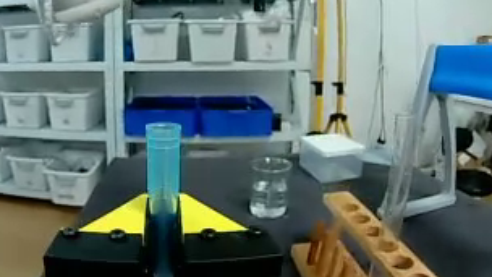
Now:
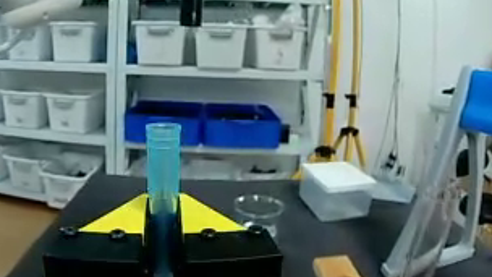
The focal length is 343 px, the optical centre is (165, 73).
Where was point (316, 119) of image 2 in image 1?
[305, 106]
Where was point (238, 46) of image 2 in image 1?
[229, 40]
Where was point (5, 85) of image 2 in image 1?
[5, 87]
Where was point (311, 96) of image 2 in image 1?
[300, 85]
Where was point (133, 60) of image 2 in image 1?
[130, 58]
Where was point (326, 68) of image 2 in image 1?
[313, 58]
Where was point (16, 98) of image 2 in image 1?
[17, 99]
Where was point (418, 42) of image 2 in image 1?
[400, 31]
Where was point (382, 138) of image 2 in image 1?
[370, 123]
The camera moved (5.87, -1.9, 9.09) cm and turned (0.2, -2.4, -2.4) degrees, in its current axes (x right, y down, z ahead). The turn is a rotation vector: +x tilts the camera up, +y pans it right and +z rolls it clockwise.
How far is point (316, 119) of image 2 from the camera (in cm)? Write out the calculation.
Same point in image 1: (305, 106)
Lens distortion: too large to triangulate
Depth ≈ 217.0 cm
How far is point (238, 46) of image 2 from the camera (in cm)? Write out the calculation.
Same point in image 1: (229, 40)
Lens distortion: small
Without the rotation = (229, 40) rotated by (-0.2, 2.4, 2.4) degrees = (245, 44)
Parallax in x = 245 - 238 = 7 px, too small to triangulate
Depth ≈ 173.0 cm
